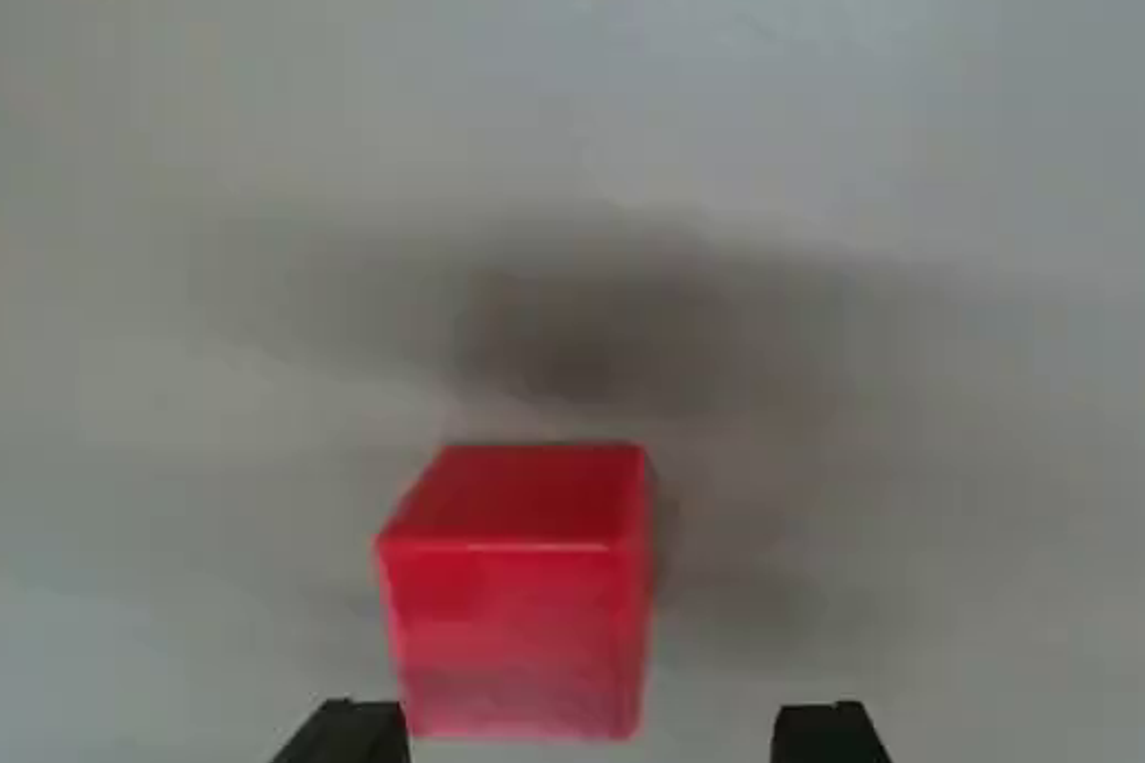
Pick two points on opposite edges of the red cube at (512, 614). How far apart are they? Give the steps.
Real size ≈ 6.4 cm
Edges: (512, 446), (512, 735)
Size in pixels = 735 − 446 = 289 px
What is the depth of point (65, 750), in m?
0.253
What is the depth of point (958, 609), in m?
0.216
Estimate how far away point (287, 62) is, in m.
0.174
